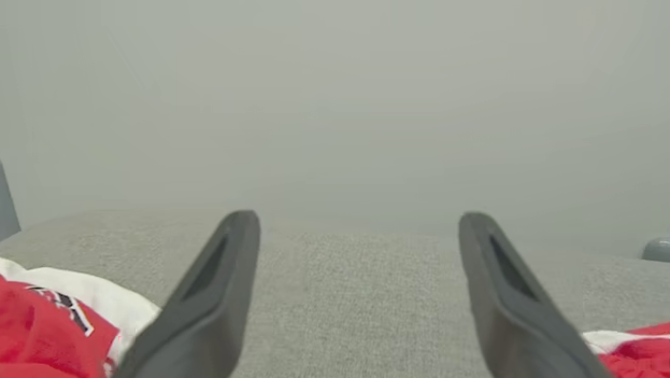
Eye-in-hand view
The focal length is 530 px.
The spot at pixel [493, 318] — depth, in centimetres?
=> I'd estimate 8.2 centimetres.
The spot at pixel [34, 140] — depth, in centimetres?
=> I'd estimate 80.3 centimetres.
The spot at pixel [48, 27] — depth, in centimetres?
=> I'd estimate 71.5 centimetres.
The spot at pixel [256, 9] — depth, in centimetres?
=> I'd estimate 63.6 centimetres.
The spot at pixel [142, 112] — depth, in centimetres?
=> I'd estimate 73.5 centimetres.
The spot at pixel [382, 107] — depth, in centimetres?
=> I'd estimate 64.7 centimetres.
